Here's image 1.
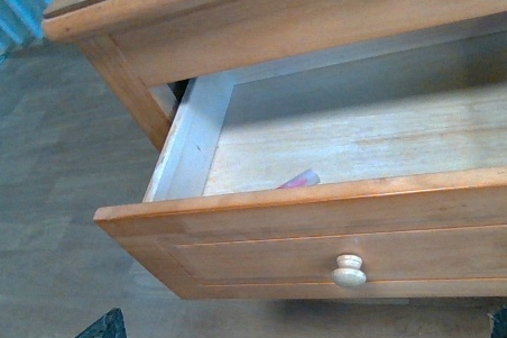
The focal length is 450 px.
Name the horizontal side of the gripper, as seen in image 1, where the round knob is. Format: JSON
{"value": "right"}
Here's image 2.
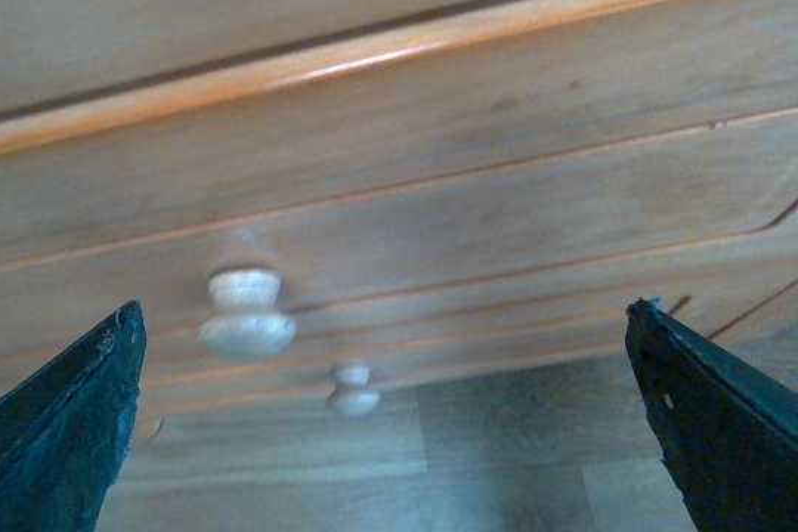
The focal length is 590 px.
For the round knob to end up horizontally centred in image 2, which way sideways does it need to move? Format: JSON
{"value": "right"}
